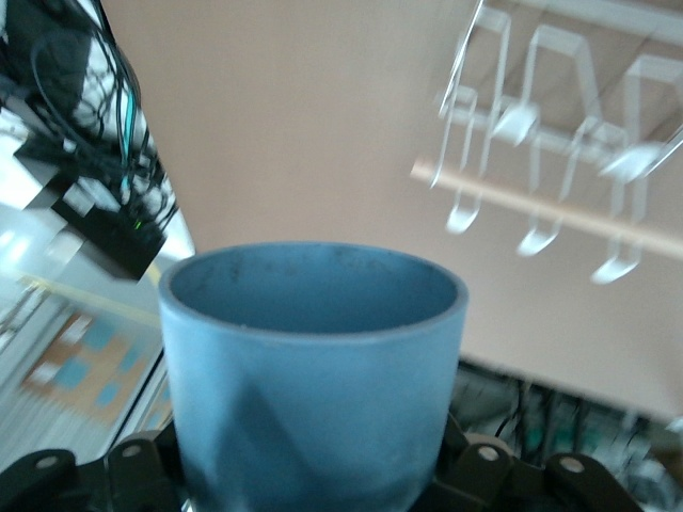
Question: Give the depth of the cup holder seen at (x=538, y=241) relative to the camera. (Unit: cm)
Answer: 35.2 centimetres

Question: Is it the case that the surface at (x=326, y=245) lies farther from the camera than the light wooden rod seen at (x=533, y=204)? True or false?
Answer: False

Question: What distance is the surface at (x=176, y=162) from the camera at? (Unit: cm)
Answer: 67.0 centimetres

